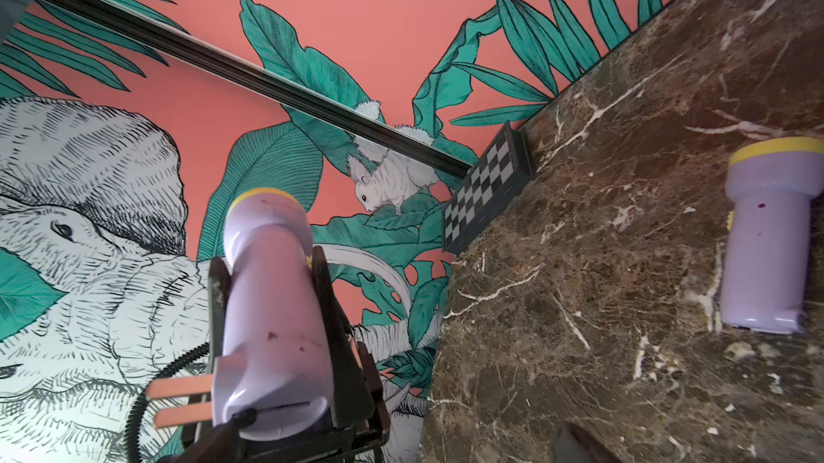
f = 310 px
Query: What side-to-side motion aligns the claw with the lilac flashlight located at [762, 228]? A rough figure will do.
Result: My estimate is 25 cm to the right.
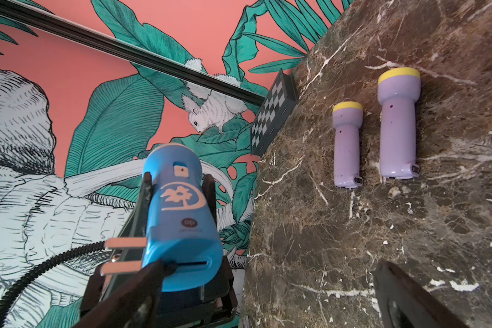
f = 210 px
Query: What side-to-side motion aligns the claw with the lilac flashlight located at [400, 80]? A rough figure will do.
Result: My estimate is 15 cm to the right.
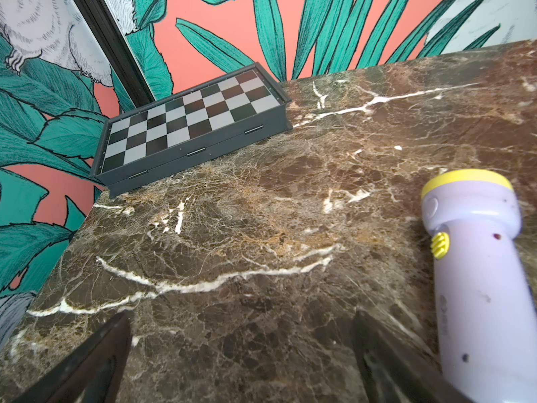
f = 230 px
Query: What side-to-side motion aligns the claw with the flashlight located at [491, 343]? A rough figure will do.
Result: My estimate is 12 cm to the right.
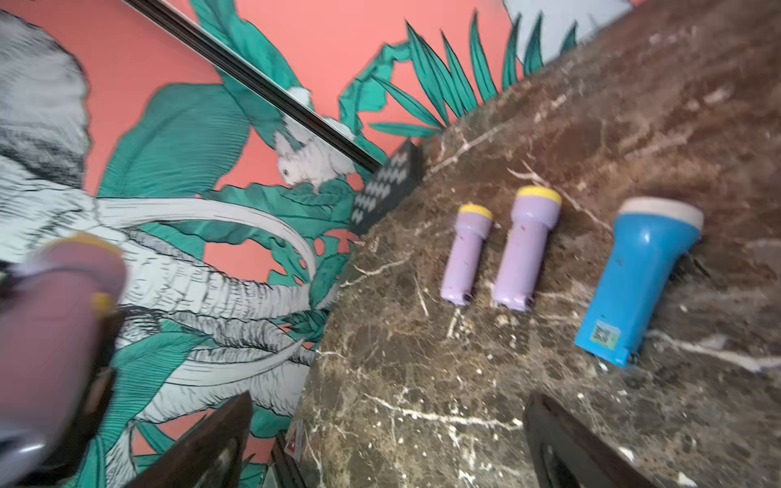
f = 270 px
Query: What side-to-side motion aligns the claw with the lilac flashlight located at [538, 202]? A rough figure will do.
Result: My estimate is 16 cm to the right.
